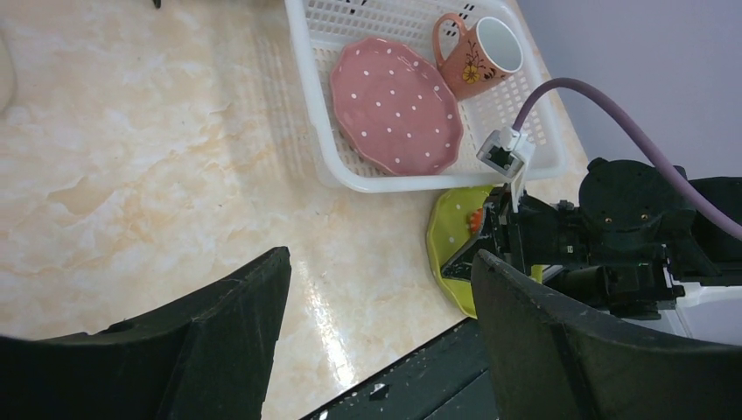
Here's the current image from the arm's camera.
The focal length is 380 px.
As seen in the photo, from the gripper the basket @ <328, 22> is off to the left.
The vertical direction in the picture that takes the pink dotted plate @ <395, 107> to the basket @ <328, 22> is up.
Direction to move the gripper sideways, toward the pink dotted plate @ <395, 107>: right.
